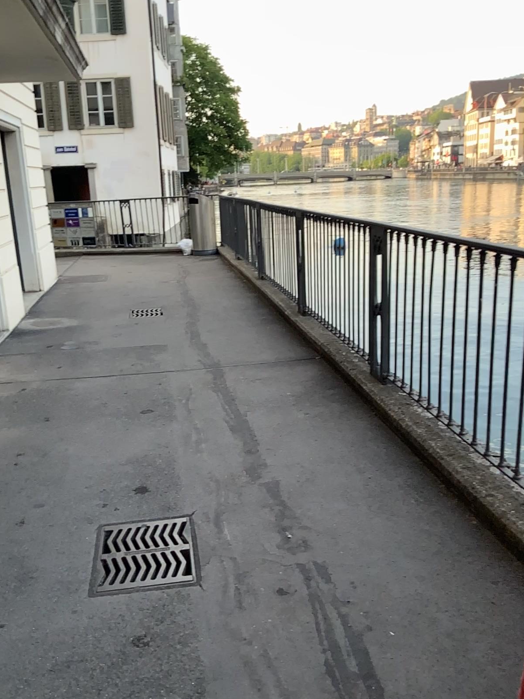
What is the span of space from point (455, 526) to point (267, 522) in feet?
2.61

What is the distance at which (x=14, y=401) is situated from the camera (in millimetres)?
4790

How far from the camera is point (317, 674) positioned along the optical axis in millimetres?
2093

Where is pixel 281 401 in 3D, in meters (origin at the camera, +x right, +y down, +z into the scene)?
(0.12, 0.34, 4.61)

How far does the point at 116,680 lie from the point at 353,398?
2925 millimetres

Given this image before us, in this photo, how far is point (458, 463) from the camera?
3204mm

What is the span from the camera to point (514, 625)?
2.28m

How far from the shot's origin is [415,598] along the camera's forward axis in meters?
2.45

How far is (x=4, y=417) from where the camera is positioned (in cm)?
447

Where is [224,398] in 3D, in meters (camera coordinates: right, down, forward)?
(-0.25, 0.33, 4.69)

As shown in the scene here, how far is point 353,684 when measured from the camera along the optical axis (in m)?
2.04

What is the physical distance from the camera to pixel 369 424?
13.9 feet

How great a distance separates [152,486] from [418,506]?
4.20 ft

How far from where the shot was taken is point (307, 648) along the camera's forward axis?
221 centimetres

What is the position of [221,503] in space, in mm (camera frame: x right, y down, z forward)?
(-188, 716, 3244)

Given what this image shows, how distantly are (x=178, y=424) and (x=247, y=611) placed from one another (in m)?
1.94

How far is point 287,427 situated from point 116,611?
188cm
